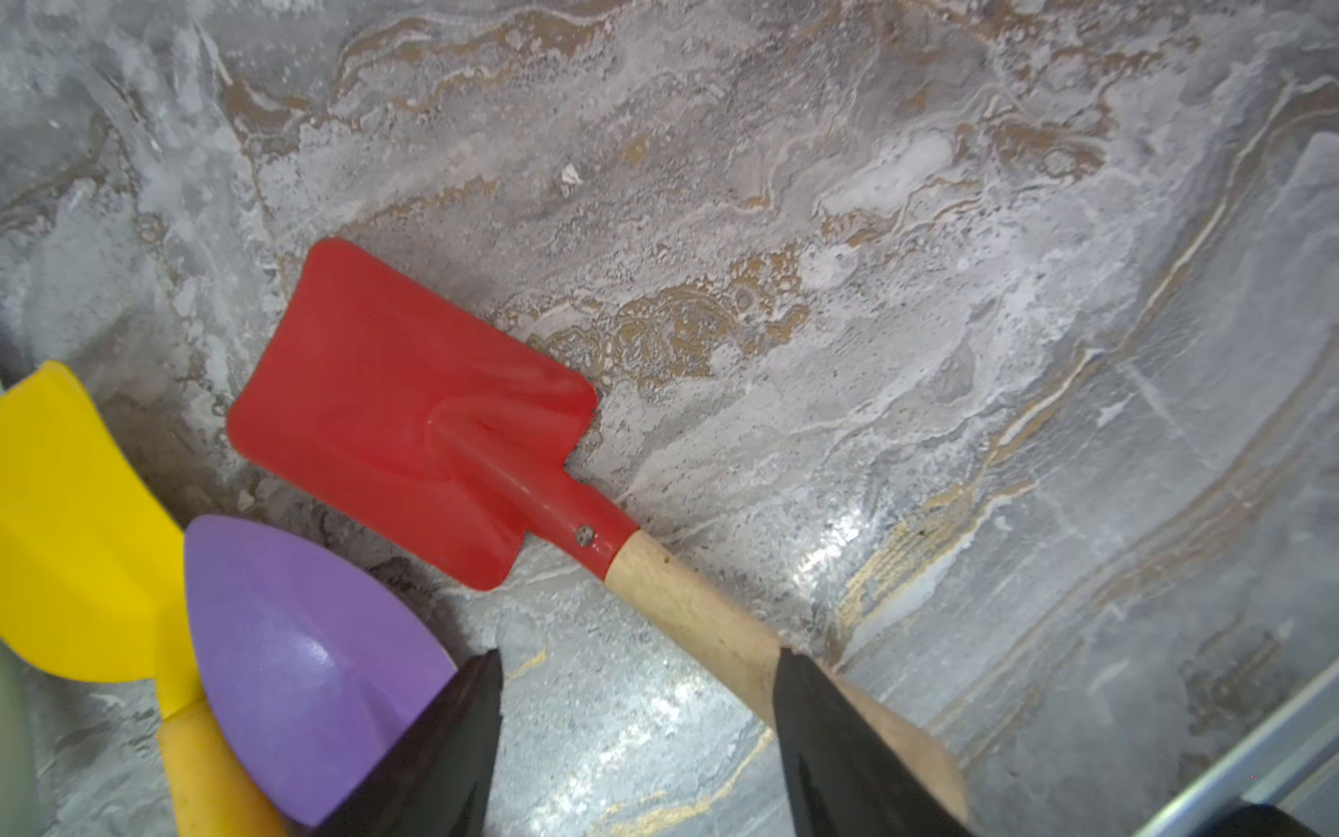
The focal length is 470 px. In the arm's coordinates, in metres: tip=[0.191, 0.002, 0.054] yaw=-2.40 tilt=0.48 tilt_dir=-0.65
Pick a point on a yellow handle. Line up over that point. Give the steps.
Yellow handle: at (220, 806)
Going straight down, the gripper lands at: (655, 620)
Gap right in the image ≈ -0.130 m
Gap up in the image ≈ -0.060 m
Image right, in the arm's axes = (cos(yaw), sin(yaw)) = (cos(-2.40), sin(-2.40)) = (-0.737, -0.675)
Image up, in the arm's axes = (-sin(yaw), cos(yaw)) = (0.675, -0.737)
Move = gap right × image right + gap up × image up = -0.130 × (-0.737, -0.675) + (-0.060) × (0.675, -0.737) = (0.055, 0.132) m
Target = tip + move = (0.191, 0.002) + (0.055, 0.132) = (0.246, 0.134) m
Distance to move = √(0.055² + 0.132²) = 0.143 m
Already lined up (within 0.02 m)? 0.143 ≥ 0.02, so no
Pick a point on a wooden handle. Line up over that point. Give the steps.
Wooden handle: at (727, 640)
Going straight down, the gripper lands at: (655, 620)
Gap right in the image ≈ 0.018 m
Gap up in the image ≈ -0.001 m
Image right, in the arm's axes = (cos(yaw), sin(yaw)) = (cos(-2.40), sin(-2.40)) = (-0.737, -0.675)
Image up, in the arm's axes = (-sin(yaw), cos(yaw)) = (0.675, -0.737)
Move = gap right × image right + gap up × image up = 0.018 × (-0.737, -0.675) + (-0.001) × (0.675, -0.737) = (-0.014, -0.011) m
Target = tip + move = (0.191, 0.002) + (-0.014, -0.011) = (0.177, -0.009) m
Distance to move = √((-0.014)² + (-0.011)²) = 0.018 m
Already lined up (within 0.02 m)? 0.018 < 0.02, so yes
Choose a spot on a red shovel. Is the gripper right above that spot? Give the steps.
Red shovel: at (397, 408)
Going straight down, the gripper lands at: (655, 620)
Gap right in the image ≈ -0.079 m
Gap up in the image ≈ 0.052 m
Image right, in the arm's axes = (cos(yaw), sin(yaw)) = (cos(-2.40), sin(-2.40)) = (-0.737, -0.675)
Image up, in the arm's axes = (-sin(yaw), cos(yaw)) = (0.675, -0.737)
Move = gap right × image right + gap up × image up = -0.079 × (-0.737, -0.675) + 0.052 × (0.675, -0.737) = (0.093, 0.015) m
Target = tip + move = (0.191, 0.002) + (0.093, 0.015) = (0.284, 0.017) m
Distance to move = √(0.093² + 0.015²) = 0.094 m
Lined up (within 0.02 m)? 0.094 ≥ 0.02, so no
